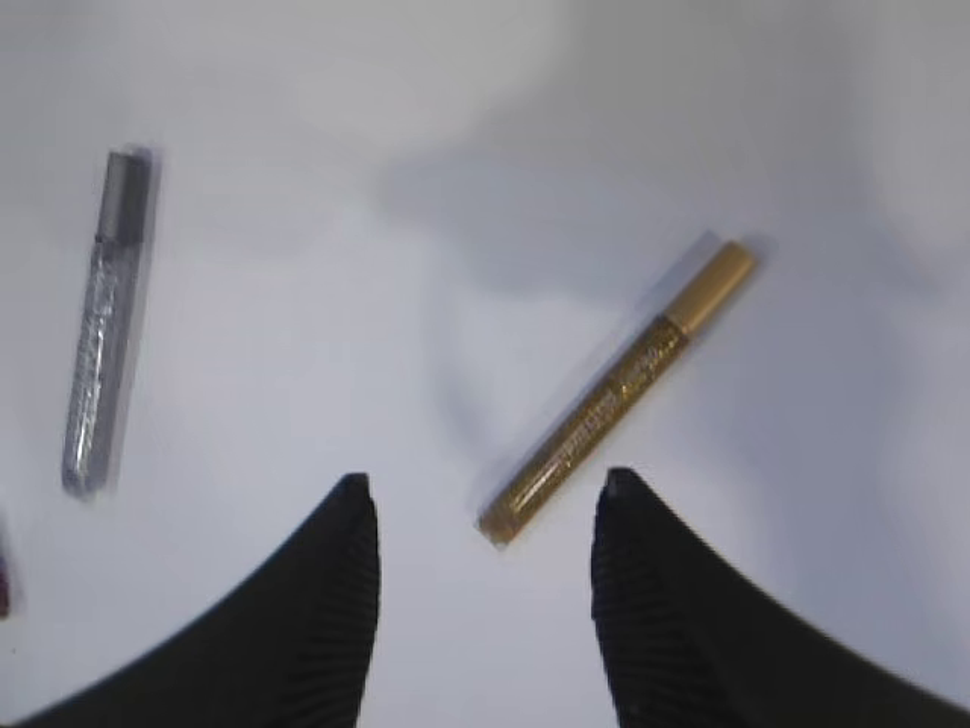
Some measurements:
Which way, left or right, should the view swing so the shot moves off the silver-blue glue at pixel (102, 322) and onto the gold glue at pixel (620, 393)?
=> right
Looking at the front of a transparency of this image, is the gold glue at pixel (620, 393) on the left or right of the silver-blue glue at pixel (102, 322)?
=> right
